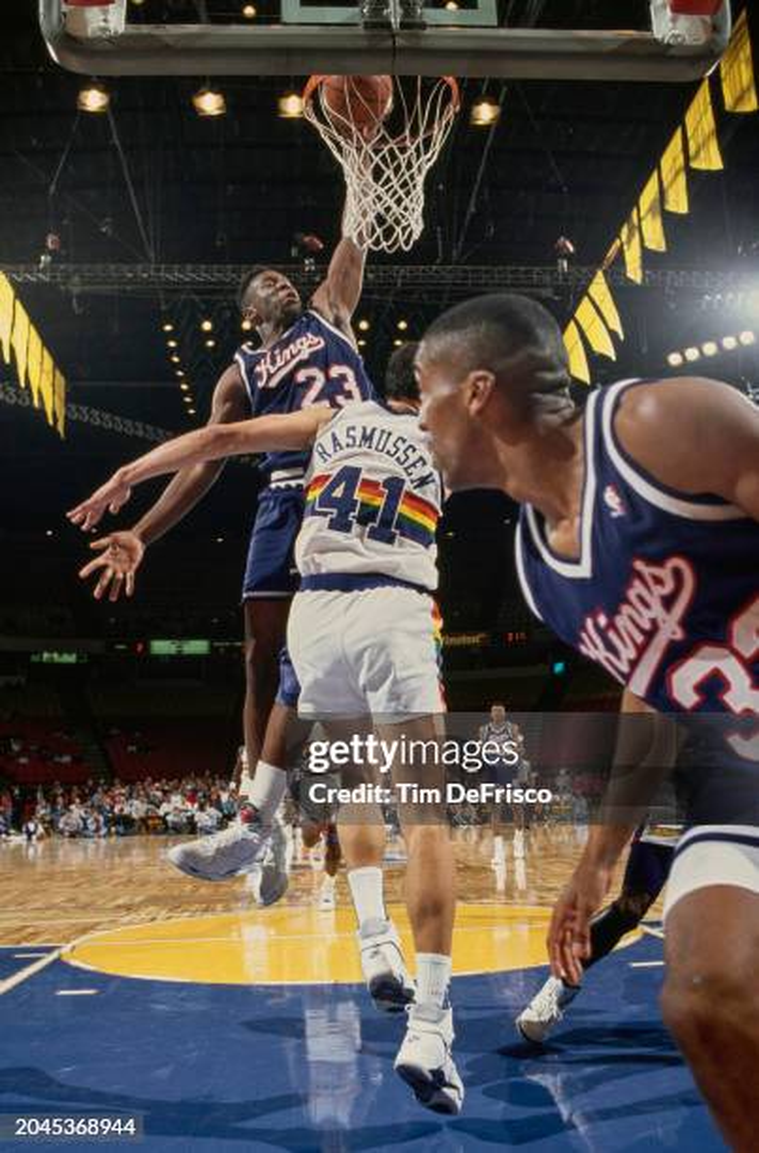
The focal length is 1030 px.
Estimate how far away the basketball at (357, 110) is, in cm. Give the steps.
Endpoints: (321, 97), (392, 97)
Real size ≈ 29.8 cm
Size in pixels = 392 − 321 = 71 px
Distance from the camera = focal length × real size ÷ size in pixels = 1030 × 29.8 ÷ 71 = 432.3 cm
